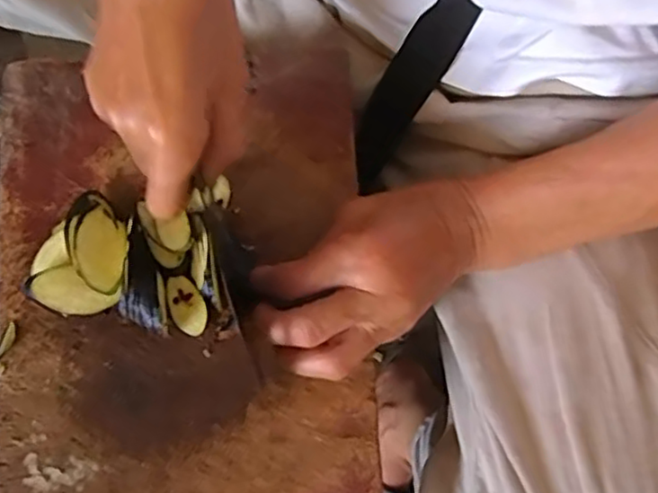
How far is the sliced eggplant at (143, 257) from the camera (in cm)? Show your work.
Endpoints: (25, 279), (228, 279)
Physical size ≈ 11.4 cm
Size in the image = 228 - 25 = 203 px
Focal length ≈ 680 px
Depth = focal length * physical size / size in the image = 680 * 11.4 / 203 = 38.2 cm
